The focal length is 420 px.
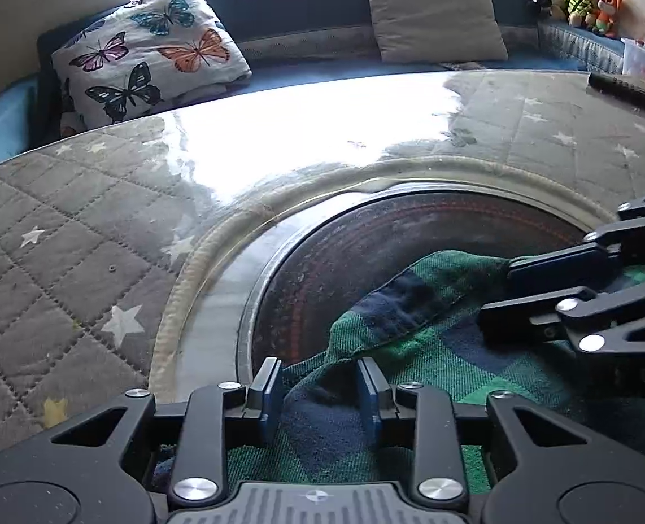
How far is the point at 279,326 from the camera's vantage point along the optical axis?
202 mm

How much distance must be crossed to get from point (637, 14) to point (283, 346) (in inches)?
82.33

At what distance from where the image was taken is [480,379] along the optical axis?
152 millimetres

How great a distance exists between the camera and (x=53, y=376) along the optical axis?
17.5cm

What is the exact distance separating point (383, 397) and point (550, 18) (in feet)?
7.334

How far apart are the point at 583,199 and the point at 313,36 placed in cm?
159.7

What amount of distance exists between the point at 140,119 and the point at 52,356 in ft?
0.988

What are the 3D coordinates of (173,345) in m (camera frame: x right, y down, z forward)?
(-0.072, 0.040, 0.192)

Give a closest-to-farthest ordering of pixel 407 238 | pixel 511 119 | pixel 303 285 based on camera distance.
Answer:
pixel 303 285
pixel 407 238
pixel 511 119

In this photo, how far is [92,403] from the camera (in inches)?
6.50

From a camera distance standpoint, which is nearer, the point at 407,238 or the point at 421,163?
the point at 407,238

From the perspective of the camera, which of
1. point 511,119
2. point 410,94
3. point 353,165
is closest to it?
point 353,165

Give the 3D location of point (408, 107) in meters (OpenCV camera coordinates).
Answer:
(0.083, -0.149, 0.379)

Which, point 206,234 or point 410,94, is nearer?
point 206,234

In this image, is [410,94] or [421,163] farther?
[410,94]

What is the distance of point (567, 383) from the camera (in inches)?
5.65

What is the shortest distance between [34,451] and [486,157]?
0.329 m

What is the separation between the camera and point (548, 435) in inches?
3.03

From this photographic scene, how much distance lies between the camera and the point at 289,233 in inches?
9.92

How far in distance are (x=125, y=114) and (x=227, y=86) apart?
374 mm

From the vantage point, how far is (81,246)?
250 millimetres

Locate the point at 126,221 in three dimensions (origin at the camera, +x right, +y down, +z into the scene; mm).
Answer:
(-135, -28, 267)

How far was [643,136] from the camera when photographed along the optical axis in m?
0.356
